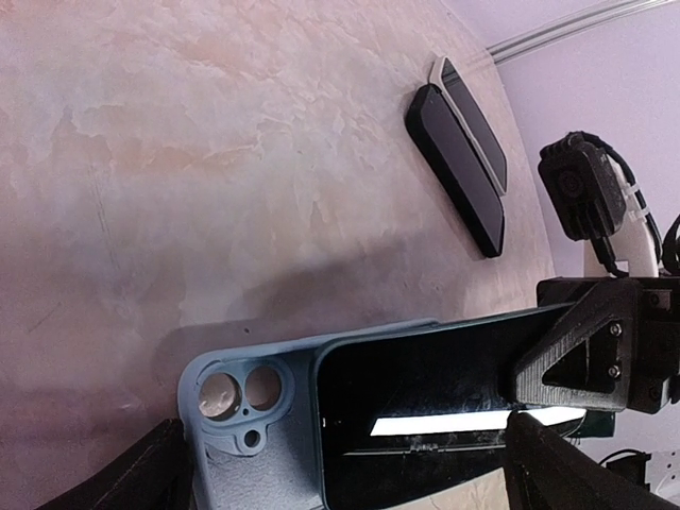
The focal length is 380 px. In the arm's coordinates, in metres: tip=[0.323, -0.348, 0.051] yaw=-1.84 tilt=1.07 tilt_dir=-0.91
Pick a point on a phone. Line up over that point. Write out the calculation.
Phone: at (436, 130)
Where the gripper would land: (269, 428)
Error right in the picture ≈ 0.132 m
Error up in the picture ≈ 0.188 m
Picture right, in the arm's axes = (cos(yaw), sin(yaw)) = (cos(-1.84), sin(-1.84)) = (-0.266, -0.964)
Picture up, in the arm's axes = (-sin(yaw), cos(yaw)) = (0.964, -0.266)
Move = error right × picture right + error up × picture up = 0.132 × (-0.266, -0.964) + 0.188 × (0.964, -0.266) = (0.146, -0.177) m
New position = tip + move = (0.323, -0.348) + (0.146, -0.177) = (0.469, -0.525) m
Length of the move = √(0.146² + (-0.177)²) = 0.229 m
Lined up already (within 0.02 m)? 0.229 ≥ 0.02, so no
